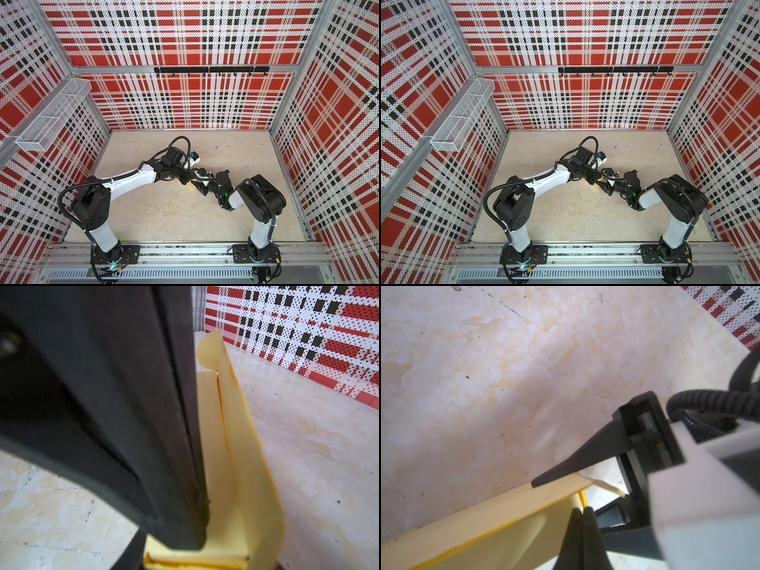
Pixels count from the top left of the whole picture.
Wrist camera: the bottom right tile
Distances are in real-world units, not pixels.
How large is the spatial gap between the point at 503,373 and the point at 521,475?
0.131 metres

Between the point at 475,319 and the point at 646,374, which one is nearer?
the point at 475,319

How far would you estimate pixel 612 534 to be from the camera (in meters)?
0.104

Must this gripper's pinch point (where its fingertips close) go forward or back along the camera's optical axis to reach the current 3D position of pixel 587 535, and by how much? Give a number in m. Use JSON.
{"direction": "back", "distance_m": 0.023}

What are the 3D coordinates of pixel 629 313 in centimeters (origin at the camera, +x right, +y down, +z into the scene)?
(11.5, -20.9, 30.1)

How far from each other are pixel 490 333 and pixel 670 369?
30.9cm

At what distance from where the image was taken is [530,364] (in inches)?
9.34

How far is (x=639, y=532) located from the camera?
0.096m

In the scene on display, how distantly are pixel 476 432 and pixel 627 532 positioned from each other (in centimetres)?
19.0

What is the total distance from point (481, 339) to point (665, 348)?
31.8cm

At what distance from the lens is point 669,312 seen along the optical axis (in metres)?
0.326

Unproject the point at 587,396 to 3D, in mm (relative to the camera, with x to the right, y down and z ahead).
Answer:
(27, -46, 243)

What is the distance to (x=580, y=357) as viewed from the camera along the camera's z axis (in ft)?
0.842

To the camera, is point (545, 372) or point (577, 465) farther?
point (545, 372)

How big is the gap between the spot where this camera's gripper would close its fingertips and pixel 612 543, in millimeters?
32

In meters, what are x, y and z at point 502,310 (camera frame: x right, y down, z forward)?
(-0.102, -0.167, 0.249)

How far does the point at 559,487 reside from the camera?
10.1 cm

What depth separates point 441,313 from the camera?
23.0 cm

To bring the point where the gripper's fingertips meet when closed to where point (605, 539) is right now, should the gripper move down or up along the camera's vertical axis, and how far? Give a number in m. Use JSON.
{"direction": "down", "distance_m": 0.019}

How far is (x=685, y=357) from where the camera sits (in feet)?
1.000

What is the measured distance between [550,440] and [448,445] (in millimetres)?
115

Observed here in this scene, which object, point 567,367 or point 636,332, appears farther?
point 636,332

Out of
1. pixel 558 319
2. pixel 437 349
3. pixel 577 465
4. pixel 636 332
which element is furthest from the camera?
pixel 636 332

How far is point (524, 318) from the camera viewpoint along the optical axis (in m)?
0.253

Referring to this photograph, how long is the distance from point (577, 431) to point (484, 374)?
0.142 m

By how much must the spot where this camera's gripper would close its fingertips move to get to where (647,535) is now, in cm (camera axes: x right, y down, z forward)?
(4.0, 1.1, 0.0)

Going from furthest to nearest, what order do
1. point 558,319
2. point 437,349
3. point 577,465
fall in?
point 558,319 > point 437,349 > point 577,465
